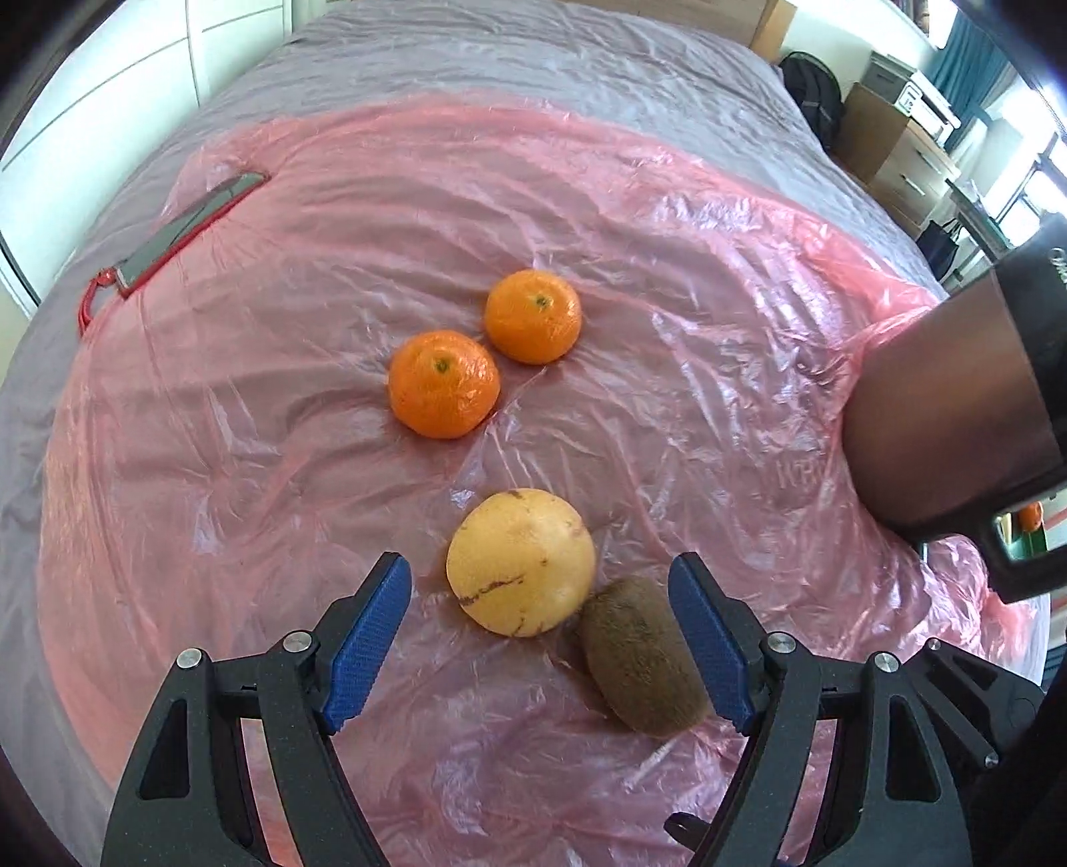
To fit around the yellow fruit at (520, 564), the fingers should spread 5.0 centimeters.
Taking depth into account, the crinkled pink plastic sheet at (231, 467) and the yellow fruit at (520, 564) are 12.8 centimeters apart.
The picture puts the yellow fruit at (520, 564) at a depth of 12.3 centimeters.
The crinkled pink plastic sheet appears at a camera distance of 13.9 centimeters.
